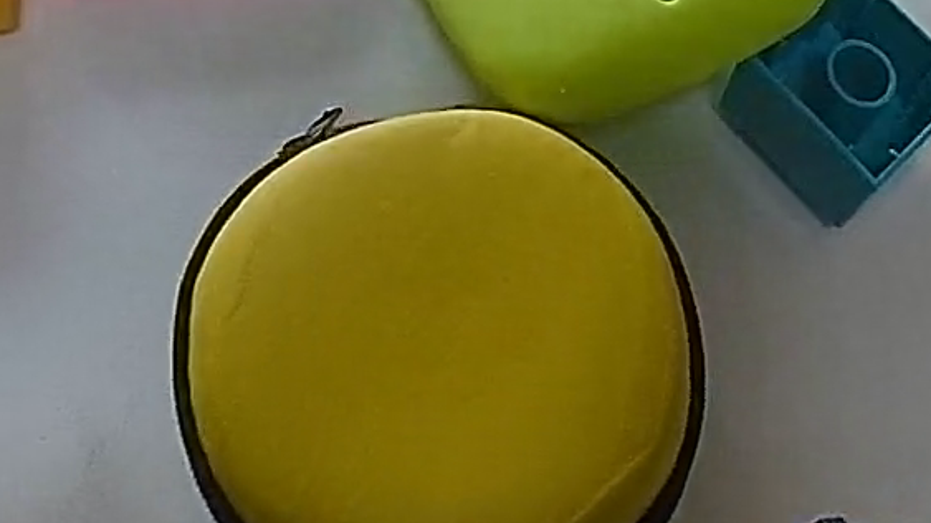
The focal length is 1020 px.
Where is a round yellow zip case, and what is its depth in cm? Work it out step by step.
Position in the image: (435, 326)
Edges: (177, 409), (698, 334)
Apparent size = sqrt((698 - 177)**2 + (409 - 334)**2) = 526 px
True size ~ 7.5 cm
Distance = focal length * true size / apparent size = 1020 * 7.5 / 526 = 14.5 cm
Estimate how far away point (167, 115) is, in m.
0.19
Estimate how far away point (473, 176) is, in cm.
14.5
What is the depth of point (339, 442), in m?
0.14
